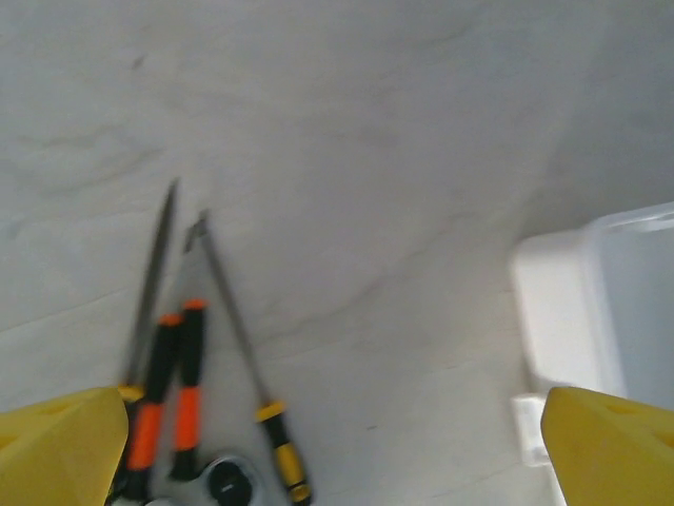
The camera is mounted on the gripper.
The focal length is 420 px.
Does hugging the left side of the frame give more or less clearance from the orange-and-black screwdrivers at column 186, row 412 than hugging the right side?
a: less
b: more
-> a: less
Were the orange-and-black screwdrivers at column 186, row 412 exchanged with an item placed at the very middle of the picture, in which direction, left or right, would the orange-and-black screwdrivers at column 186, row 412 be carried?
a: right
b: left
-> a: right
